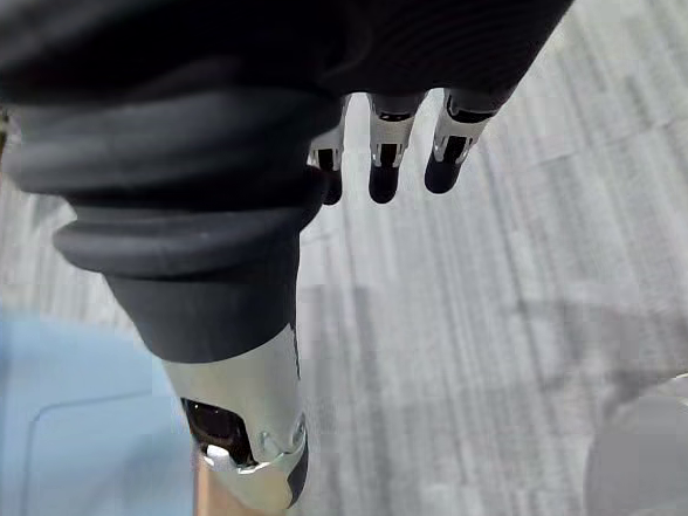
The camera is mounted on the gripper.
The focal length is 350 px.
Prompt: Distance from the point at (x=320, y=62) to the point at (x=144, y=504)?
[A] 100 cm [B] 59 cm [C] 281 cm [D] 167 cm
Response: B

Prompt: Kindly provide the distance between the point at (x=516, y=499) and the point at (x=224, y=397).
[A] 85 cm [B] 58 cm [C] 124 cm
Response: B

Prompt: What depth would a depth sensor at the camera report for the point at (x=144, y=504)?
[A] 90 cm [B] 182 cm [C] 45 cm
Response: C

Prompt: I'd like to know the distance between the point at (x=422, y=89) and the point at (x=444, y=11).
[A] 2 cm [B] 3 cm
Response: A

Prompt: Given the point at (x=516, y=499) and the point at (x=224, y=397), return the one closer to the camera.
[A] the point at (x=224, y=397) [B] the point at (x=516, y=499)
Response: A

